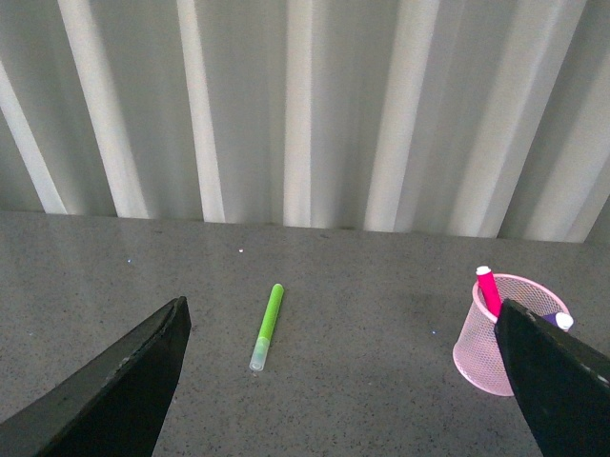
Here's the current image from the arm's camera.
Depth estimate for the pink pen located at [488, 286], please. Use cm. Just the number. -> 35.7
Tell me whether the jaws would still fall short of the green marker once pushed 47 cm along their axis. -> no
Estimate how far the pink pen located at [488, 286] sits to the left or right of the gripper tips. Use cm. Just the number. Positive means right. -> +16.5
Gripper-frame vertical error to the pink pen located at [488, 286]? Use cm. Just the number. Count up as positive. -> -15.2
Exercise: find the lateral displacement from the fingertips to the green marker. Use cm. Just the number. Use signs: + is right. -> -5.9
